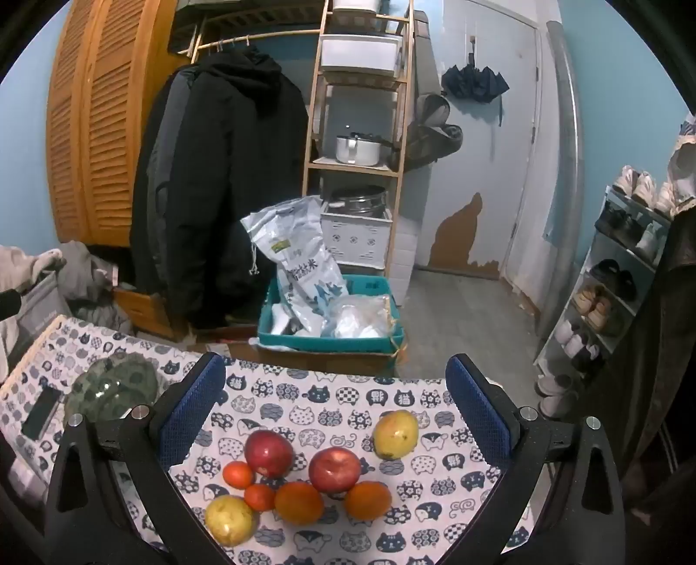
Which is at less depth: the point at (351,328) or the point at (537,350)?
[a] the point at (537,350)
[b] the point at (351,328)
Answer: b
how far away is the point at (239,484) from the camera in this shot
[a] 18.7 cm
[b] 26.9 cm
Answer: b
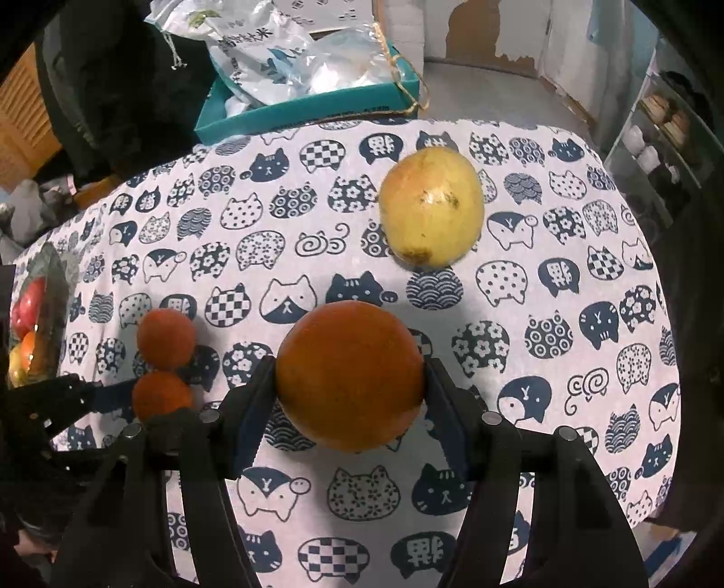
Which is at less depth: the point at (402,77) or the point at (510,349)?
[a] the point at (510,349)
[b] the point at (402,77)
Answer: a
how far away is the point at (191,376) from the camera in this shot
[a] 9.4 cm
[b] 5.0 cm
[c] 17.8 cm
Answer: c
